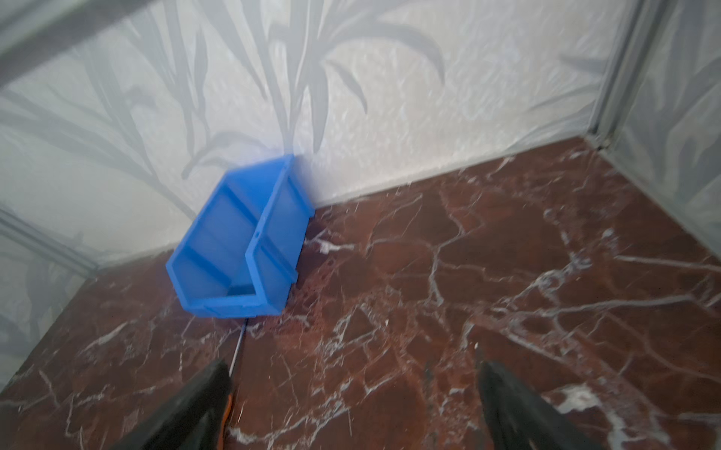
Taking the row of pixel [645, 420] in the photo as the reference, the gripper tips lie above it.
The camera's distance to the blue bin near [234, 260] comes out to 46.6 cm.
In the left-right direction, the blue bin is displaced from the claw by 21.3 cm to the left.
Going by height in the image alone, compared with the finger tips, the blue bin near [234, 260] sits higher.
